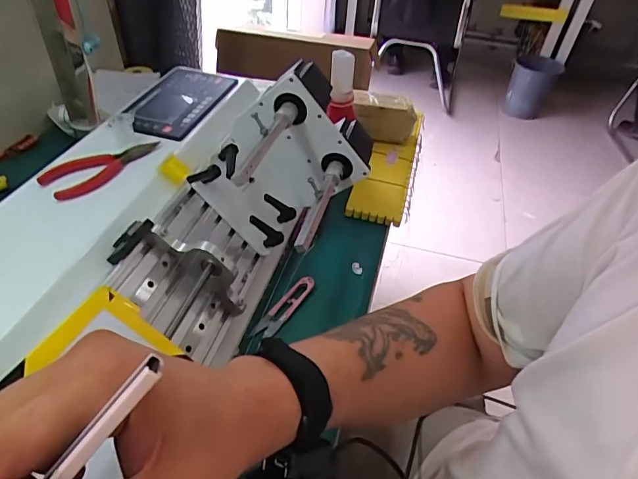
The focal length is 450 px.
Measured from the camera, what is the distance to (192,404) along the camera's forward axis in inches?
8.39

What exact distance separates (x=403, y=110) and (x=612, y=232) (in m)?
0.553

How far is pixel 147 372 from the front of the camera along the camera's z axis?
0.171 m

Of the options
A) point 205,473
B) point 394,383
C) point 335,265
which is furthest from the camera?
point 335,265

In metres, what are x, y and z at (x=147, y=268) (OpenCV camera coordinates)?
(-0.156, 0.027, 0.411)

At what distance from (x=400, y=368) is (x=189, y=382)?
171mm

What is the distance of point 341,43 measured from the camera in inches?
41.32

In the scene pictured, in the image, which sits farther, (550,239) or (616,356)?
(550,239)

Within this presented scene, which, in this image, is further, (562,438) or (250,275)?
(250,275)

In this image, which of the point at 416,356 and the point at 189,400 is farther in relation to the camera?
the point at 416,356

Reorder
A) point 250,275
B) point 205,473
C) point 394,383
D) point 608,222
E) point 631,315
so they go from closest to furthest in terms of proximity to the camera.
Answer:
point 205,473 < point 631,315 < point 608,222 < point 394,383 < point 250,275

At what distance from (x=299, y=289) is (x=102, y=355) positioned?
34.1 cm

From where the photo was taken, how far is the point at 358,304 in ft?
1.724

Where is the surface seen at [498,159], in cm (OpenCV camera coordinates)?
(98.6, -43.8, 247.4)

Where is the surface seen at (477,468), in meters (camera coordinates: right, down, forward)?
(0.117, 0.169, 0.333)

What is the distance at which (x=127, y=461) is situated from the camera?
196mm

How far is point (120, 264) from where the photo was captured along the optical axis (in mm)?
400

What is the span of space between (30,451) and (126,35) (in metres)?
0.964

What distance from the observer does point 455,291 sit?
0.426m

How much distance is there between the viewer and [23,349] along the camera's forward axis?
329 millimetres

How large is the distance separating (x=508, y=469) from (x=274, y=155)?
1.242 ft

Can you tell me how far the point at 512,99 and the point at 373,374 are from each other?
8.913 feet

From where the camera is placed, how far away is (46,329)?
0.348 m
